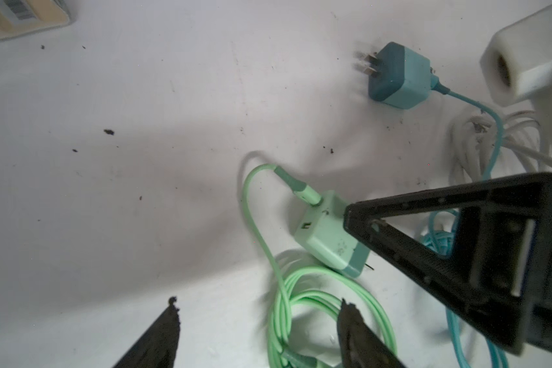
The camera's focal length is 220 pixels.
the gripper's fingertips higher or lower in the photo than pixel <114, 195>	lower
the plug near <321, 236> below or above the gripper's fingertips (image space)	above
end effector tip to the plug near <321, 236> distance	7.2 cm
